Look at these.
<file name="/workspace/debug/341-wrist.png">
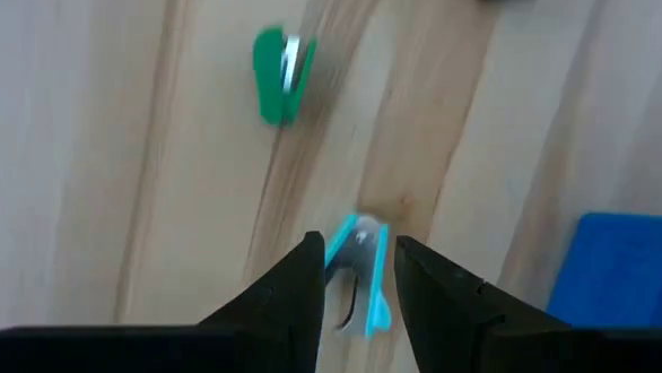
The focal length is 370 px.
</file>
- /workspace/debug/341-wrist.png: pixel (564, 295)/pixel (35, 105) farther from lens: pixel (564, 295)
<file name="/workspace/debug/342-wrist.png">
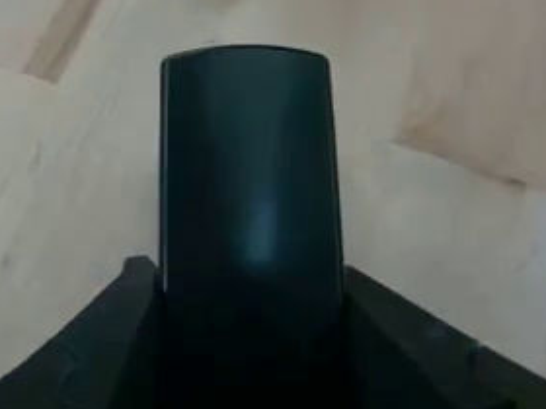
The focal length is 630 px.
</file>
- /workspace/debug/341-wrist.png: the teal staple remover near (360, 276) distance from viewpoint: 17.1 centimetres
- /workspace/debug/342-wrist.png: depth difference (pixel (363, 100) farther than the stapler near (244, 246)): 7.7 centimetres
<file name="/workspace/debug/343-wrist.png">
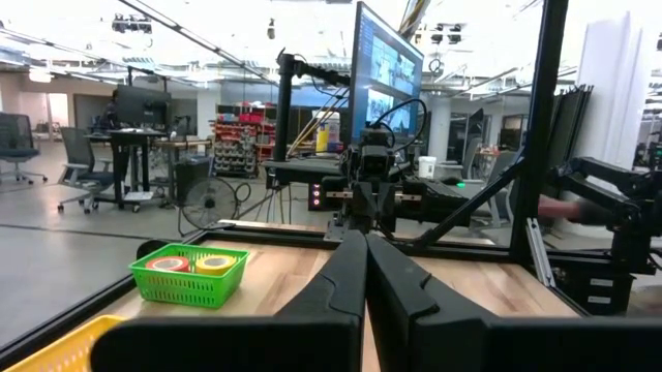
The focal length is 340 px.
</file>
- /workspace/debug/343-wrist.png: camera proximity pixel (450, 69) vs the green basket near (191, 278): the green basket near (191, 278)
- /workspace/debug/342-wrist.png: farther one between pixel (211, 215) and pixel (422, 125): pixel (422, 125)
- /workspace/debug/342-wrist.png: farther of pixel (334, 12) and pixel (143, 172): pixel (334, 12)
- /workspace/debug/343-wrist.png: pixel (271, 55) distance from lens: 410.1 centimetres
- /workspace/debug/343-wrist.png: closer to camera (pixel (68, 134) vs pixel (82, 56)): pixel (68, 134)
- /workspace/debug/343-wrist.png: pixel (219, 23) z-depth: 397.8 centimetres
